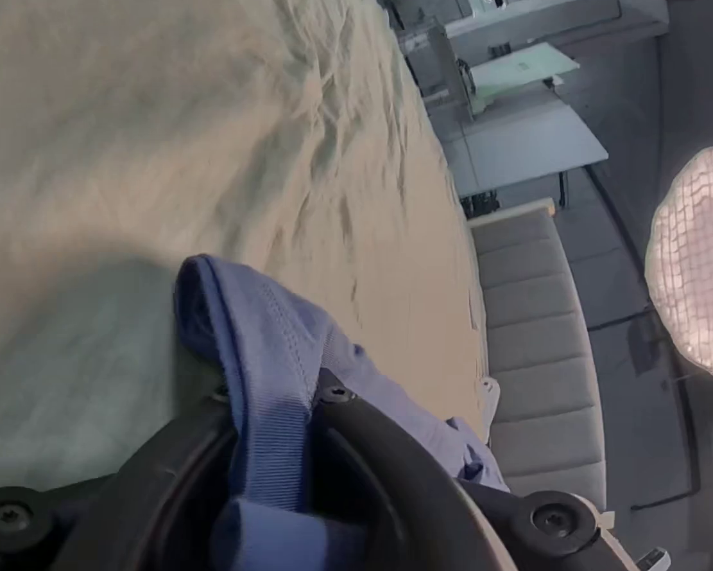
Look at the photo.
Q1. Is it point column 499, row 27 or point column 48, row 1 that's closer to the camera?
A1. Point column 48, row 1.

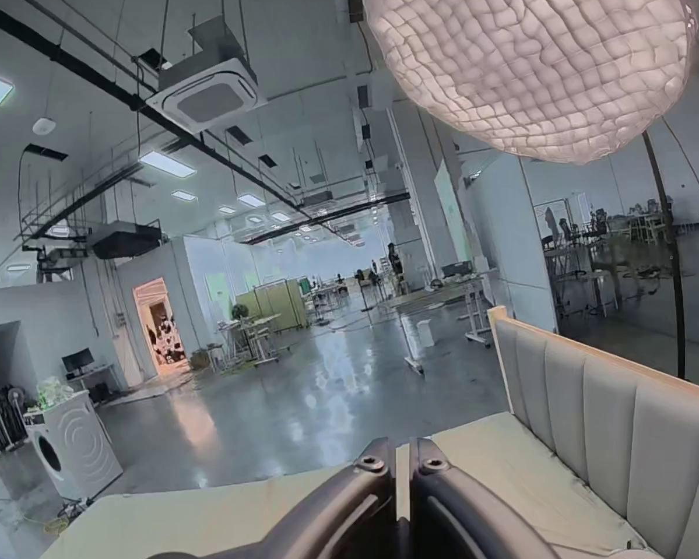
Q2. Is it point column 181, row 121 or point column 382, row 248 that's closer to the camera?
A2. Point column 181, row 121.

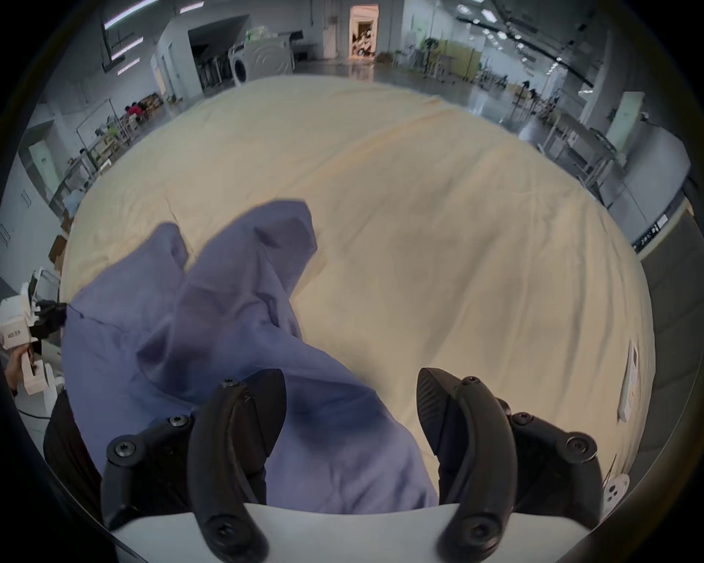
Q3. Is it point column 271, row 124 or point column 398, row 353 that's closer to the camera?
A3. Point column 398, row 353.

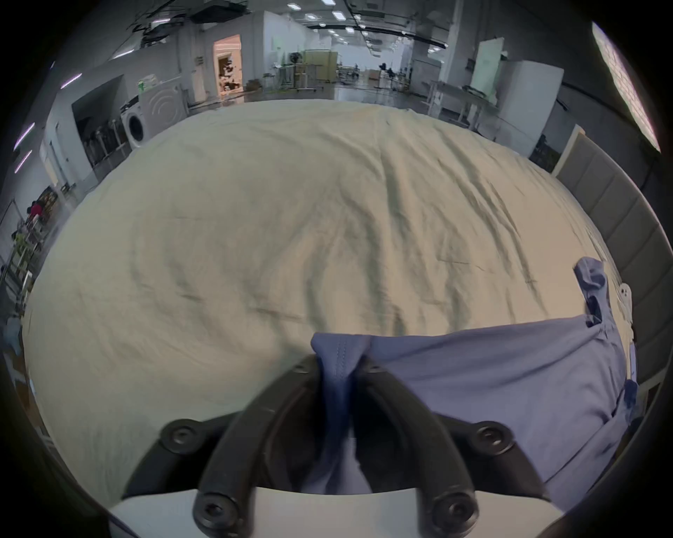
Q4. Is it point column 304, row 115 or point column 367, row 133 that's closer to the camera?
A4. Point column 367, row 133.

